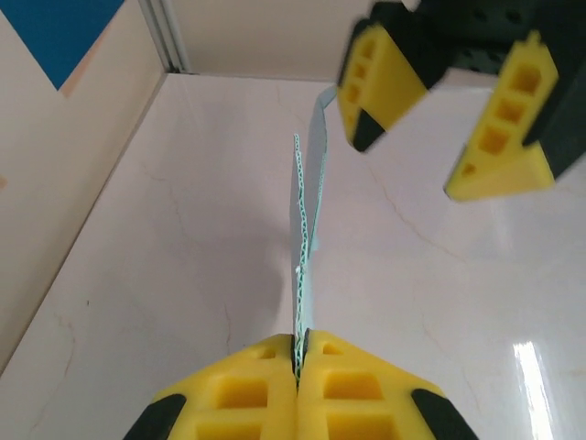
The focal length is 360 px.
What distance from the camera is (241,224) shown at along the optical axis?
46.9cm

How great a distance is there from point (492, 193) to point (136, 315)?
0.384 metres

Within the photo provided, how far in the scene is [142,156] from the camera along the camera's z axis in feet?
1.782

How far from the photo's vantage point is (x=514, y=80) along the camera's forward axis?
13.6 centimetres

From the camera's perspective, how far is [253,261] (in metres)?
0.438

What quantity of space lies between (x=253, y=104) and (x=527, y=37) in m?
0.508

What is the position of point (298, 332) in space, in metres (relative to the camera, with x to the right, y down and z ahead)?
(0.001, 0.026, 0.083)

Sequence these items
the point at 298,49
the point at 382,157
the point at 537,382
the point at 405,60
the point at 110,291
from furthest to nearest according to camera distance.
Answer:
1. the point at 298,49
2. the point at 382,157
3. the point at 110,291
4. the point at 537,382
5. the point at 405,60

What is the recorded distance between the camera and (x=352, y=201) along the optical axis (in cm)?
48.1

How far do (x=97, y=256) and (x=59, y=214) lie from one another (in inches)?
2.73

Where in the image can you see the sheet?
[307,197]

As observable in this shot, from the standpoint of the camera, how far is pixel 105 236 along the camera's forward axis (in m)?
0.466

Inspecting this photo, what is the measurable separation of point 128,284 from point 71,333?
76 mm

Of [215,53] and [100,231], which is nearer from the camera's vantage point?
[100,231]

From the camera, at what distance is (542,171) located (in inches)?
5.44

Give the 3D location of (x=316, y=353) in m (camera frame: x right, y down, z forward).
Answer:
(0.005, 0.030, 0.080)

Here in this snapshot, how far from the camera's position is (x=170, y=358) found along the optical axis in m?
0.378

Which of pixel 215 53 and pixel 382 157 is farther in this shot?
pixel 215 53
